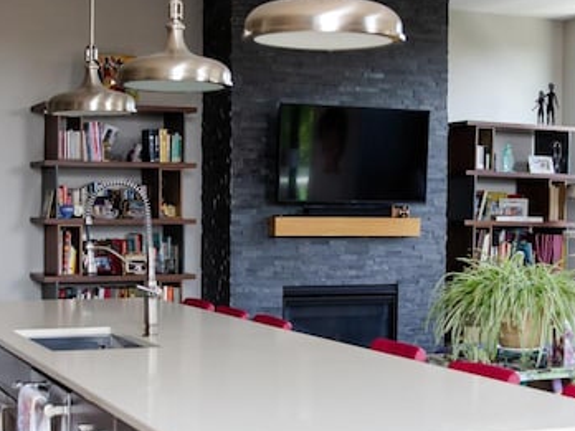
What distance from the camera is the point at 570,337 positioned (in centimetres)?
511

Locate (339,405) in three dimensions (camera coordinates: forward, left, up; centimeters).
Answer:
(269, -13, -46)

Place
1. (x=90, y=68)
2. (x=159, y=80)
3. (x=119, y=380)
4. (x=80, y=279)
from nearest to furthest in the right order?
(x=119, y=380) → (x=159, y=80) → (x=90, y=68) → (x=80, y=279)

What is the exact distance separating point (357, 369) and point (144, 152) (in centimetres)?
485

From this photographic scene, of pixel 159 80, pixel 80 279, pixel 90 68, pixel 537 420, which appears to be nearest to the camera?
pixel 537 420

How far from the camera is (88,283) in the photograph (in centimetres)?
779

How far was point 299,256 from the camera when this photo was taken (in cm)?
811

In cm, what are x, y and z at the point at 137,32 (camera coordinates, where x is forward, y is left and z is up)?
(821, 109, 134)

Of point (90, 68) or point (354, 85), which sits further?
point (354, 85)

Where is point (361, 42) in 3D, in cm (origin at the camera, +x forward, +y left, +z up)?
(313, -20, 48)

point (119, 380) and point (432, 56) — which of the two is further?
point (432, 56)

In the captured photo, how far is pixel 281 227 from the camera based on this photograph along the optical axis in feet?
26.0

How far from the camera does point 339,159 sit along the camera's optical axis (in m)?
8.16

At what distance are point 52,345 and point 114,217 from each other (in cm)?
360

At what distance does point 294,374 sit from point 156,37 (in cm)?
542

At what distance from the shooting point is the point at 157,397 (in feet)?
9.08

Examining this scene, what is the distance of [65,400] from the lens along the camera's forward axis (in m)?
3.21

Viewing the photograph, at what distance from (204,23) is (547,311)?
13.9ft

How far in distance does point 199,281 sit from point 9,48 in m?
2.17

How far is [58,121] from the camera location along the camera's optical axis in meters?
7.72

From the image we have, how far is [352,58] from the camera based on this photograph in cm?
832

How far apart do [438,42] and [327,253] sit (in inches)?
73.0

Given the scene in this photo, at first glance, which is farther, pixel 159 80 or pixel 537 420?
pixel 159 80
